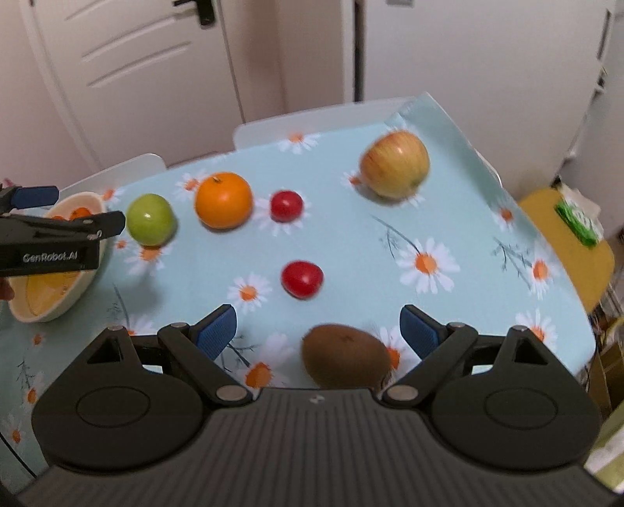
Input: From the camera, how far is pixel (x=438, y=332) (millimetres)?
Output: Looks like 94 millimetres.
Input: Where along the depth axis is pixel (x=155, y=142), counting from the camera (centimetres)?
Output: I'd say 113.6 centimetres.
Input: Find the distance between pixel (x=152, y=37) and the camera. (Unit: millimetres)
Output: 771 millimetres, roughly.
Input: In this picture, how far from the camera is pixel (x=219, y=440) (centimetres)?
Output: About 4.1 centimetres.
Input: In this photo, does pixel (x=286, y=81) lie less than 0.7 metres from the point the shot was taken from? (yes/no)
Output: no
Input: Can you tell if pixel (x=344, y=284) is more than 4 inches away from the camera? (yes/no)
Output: yes
